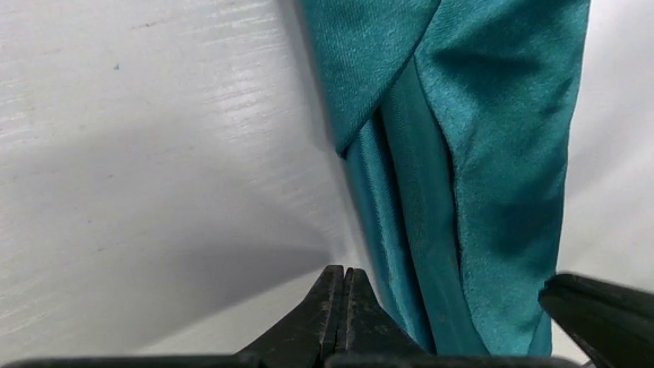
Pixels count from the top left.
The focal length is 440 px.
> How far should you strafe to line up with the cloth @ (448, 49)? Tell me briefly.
3.0 cm right to line up with the cloth.
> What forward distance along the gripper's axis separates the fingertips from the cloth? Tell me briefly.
3.6 cm along the approach axis.
